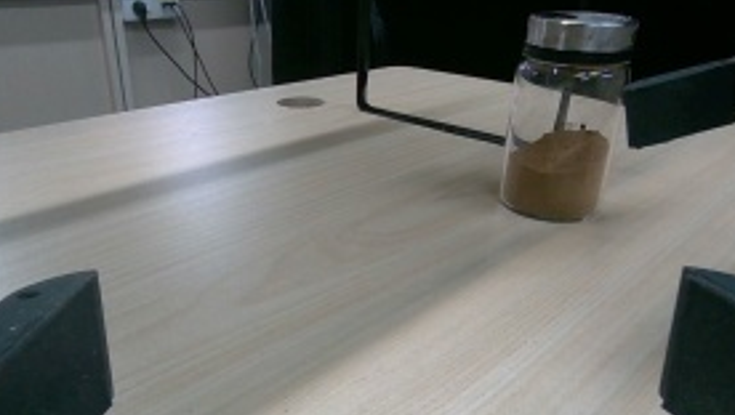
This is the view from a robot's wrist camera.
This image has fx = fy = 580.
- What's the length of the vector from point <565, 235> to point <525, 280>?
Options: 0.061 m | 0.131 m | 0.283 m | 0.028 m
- 0.061 m
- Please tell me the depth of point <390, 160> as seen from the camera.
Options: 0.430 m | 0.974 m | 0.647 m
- 0.430 m
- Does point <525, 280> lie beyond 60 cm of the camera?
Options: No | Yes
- No
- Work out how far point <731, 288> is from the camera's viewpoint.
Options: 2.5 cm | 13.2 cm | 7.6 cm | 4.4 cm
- 7.6 cm
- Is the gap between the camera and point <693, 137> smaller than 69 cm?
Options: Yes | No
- Yes
